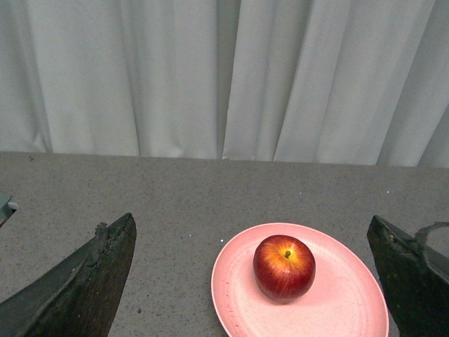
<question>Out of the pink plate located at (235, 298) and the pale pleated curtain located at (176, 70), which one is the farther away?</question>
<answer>the pale pleated curtain</answer>
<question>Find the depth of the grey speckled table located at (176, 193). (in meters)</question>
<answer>0.565 meters</answer>
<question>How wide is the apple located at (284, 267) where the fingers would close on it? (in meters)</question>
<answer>0.079 meters</answer>
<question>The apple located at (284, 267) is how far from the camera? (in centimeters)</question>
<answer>33.9 centimeters</answer>
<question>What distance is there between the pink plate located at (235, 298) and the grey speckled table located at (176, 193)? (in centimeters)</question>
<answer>25.8 centimeters</answer>
